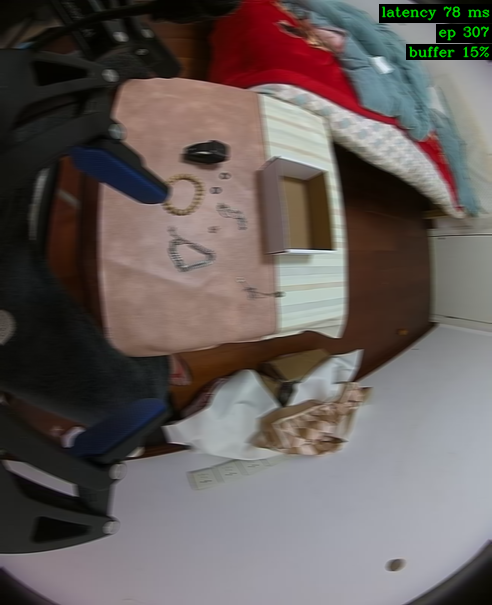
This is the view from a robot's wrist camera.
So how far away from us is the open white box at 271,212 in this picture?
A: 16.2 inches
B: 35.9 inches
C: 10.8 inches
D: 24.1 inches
A
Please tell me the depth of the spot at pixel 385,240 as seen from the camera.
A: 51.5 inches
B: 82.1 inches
A
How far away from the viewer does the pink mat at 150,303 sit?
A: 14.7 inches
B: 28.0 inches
A
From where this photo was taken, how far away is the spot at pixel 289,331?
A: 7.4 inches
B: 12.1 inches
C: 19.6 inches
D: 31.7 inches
C
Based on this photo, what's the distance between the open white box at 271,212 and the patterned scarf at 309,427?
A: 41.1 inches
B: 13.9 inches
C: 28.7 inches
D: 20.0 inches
C
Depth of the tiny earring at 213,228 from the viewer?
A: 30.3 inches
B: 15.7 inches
B
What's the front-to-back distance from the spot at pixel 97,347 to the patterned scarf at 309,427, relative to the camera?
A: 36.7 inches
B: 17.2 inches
B
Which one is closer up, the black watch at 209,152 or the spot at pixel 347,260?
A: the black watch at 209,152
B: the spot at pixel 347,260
A
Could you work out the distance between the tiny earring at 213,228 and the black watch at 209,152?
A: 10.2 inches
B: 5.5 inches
B
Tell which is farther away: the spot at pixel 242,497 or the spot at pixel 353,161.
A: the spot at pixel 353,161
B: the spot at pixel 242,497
A
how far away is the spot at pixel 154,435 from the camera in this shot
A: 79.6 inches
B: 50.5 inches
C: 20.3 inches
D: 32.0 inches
D
